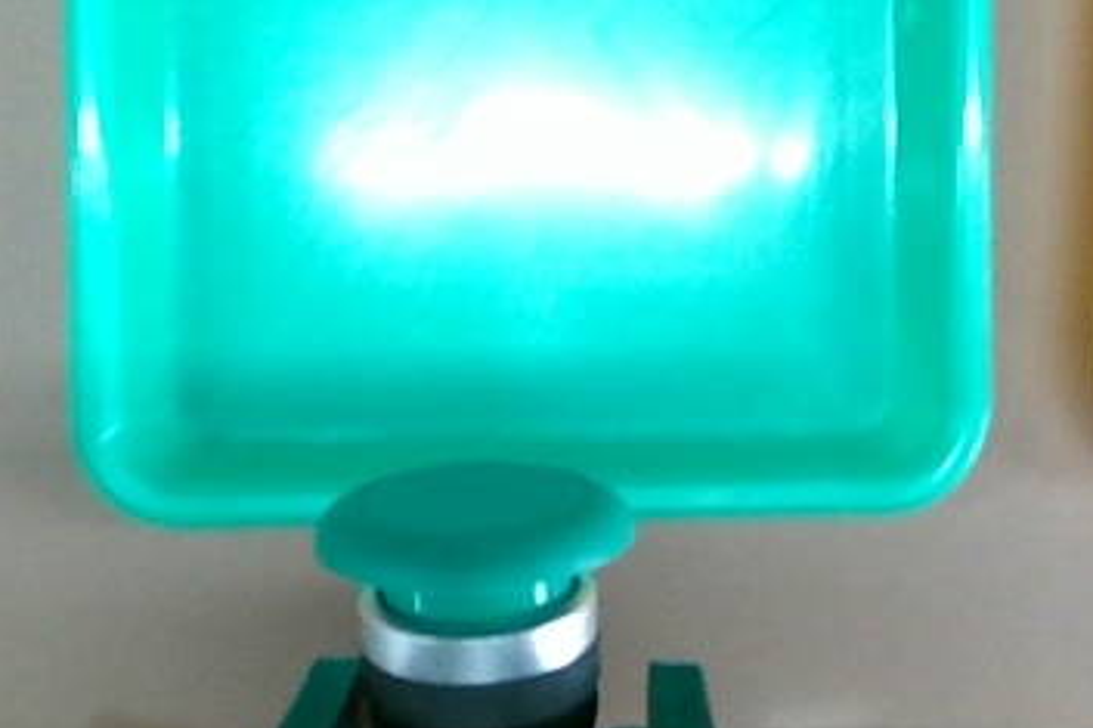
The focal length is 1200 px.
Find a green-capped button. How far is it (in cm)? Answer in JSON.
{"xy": [472, 549], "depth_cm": 13.8}
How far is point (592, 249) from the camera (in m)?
0.351
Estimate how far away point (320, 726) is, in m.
0.139
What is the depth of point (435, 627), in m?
0.134
